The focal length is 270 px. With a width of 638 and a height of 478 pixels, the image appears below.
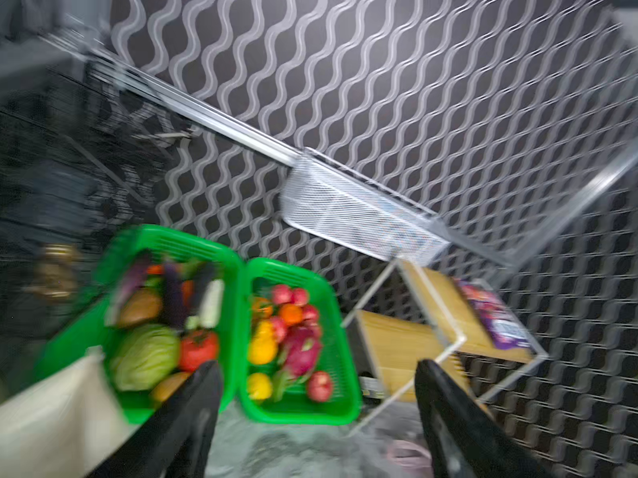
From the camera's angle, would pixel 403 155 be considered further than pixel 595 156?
No

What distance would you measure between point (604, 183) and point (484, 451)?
3.526ft

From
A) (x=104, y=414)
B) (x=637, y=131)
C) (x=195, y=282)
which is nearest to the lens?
(x=104, y=414)

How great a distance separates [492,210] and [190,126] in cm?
83.8

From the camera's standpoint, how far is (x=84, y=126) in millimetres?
386

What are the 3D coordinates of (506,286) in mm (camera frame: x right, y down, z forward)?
(648, 152, 933)

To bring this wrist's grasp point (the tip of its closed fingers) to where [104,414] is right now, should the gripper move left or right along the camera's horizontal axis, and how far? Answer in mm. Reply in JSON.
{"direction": "left", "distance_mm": 160}

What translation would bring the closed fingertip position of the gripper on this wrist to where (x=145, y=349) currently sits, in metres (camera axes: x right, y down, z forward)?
(-0.277, 0.118, 0.341)

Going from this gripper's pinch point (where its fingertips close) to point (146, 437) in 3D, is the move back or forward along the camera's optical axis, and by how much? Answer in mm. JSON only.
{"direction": "back", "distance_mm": 32}

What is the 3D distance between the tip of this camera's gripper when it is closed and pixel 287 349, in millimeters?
549

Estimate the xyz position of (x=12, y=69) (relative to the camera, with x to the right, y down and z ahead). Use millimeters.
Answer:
(-328, -169, 277)

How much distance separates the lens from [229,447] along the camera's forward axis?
492 mm

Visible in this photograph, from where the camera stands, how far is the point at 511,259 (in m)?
0.925

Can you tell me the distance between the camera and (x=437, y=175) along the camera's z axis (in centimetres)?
69.9

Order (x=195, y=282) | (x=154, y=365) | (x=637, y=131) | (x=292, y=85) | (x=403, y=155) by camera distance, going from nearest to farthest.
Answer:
(x=154, y=365), (x=292, y=85), (x=195, y=282), (x=403, y=155), (x=637, y=131)

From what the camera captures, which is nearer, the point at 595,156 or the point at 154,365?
the point at 154,365

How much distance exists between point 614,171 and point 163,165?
118.2 cm

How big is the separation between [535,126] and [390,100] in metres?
0.411

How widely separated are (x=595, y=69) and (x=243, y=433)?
1.079 m

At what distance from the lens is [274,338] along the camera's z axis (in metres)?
0.625

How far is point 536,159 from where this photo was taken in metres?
0.728

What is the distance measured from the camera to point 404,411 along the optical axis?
75.4cm

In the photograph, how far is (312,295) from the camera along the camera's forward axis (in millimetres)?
807

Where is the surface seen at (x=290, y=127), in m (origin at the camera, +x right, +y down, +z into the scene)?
(-0.060, -0.221, 0.554)

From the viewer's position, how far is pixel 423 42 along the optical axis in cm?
51.6

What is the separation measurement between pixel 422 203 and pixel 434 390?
0.718 metres

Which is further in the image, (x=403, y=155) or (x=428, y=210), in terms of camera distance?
(x=428, y=210)
